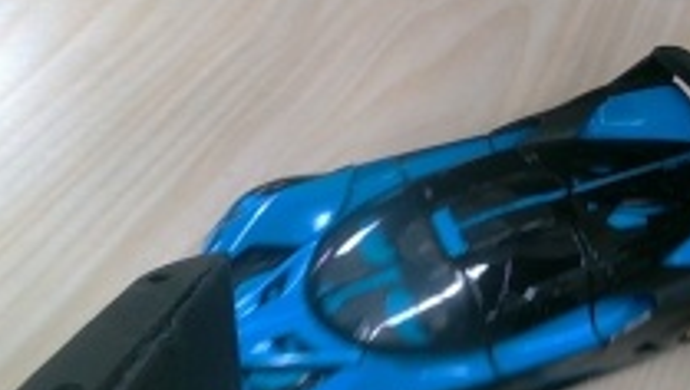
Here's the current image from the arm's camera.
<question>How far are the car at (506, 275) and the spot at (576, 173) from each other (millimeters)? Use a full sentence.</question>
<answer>The distance of the car at (506, 275) from the spot at (576, 173) is about 32 millimeters.</answer>
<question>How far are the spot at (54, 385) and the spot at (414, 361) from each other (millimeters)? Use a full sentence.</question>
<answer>The distance of the spot at (54, 385) from the spot at (414, 361) is about 90 millimeters.</answer>
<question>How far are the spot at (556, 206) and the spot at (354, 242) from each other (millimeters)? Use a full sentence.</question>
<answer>The distance of the spot at (556, 206) from the spot at (354, 242) is about 46 millimeters.</answer>
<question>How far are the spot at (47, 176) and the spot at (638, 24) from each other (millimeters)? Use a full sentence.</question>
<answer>The distance of the spot at (47, 176) from the spot at (638, 24) is about 189 millimeters.</answer>
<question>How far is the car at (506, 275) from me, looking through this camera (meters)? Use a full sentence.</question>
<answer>Measured from the camera, the car at (506, 275) is 0.148 meters away.</answer>
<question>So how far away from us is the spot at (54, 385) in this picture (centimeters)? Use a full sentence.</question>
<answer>The z-distance from the camera to the spot at (54, 385) is 6.7 centimeters.</answer>
